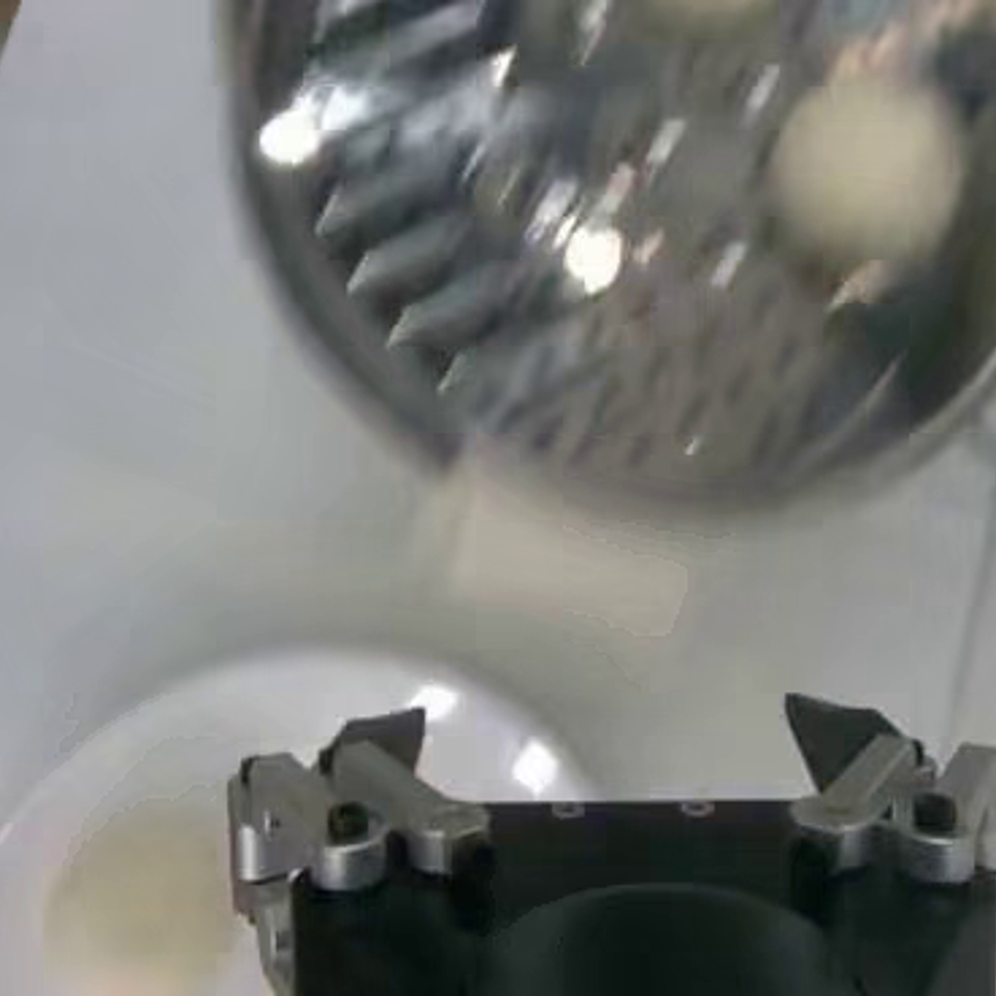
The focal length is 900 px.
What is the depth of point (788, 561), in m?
0.520
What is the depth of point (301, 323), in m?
0.304
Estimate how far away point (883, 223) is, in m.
0.340
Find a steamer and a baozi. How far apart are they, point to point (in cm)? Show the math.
Steamer: pixel (512, 353), depth ≈ 32.7 cm
Baozi: pixel (867, 166), depth ≈ 33.9 cm
Difference in the image plane ≈ 15.4 cm
Depth difference = 33.9 - 32.7 = 1.2 cm
Distance = sqrt(difference in the image plane^2 + depth difference^2) = sqrt(15.4^2 + 1.2^2) = 15.4 cm
